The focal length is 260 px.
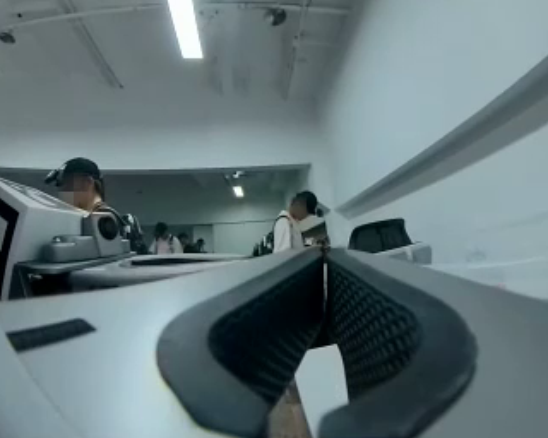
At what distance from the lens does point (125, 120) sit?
10.511 ft

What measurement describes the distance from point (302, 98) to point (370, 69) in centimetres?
182.1

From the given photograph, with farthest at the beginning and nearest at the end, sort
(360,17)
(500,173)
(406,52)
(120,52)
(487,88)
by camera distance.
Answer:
(120,52)
(360,17)
(406,52)
(500,173)
(487,88)

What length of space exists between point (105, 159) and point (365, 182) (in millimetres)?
3203

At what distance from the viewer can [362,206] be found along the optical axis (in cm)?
258.3

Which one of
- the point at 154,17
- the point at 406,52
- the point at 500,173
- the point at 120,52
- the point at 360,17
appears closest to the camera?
the point at 500,173

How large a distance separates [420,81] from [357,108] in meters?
0.932

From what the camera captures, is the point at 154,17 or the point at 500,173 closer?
the point at 500,173

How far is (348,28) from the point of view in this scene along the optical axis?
6.016ft

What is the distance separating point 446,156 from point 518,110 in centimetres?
54.4

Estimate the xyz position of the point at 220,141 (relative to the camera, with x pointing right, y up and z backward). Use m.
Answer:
(-0.719, 0.965, -3.258)

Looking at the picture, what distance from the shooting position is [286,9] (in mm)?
1726

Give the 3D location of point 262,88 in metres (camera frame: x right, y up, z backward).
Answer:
(-0.211, 1.794, -3.311)

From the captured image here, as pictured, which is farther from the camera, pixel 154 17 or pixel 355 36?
pixel 154 17

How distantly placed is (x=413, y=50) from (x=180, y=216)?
4563mm

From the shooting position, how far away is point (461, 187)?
1165 millimetres

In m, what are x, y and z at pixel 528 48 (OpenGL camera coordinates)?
(0.845, 0.499, -0.464)

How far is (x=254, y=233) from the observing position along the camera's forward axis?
15.761 feet

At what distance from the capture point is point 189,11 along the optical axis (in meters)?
1.546

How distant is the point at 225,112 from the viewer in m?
3.275

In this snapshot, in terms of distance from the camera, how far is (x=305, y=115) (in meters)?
3.314

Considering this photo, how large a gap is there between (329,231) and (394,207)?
1.428m
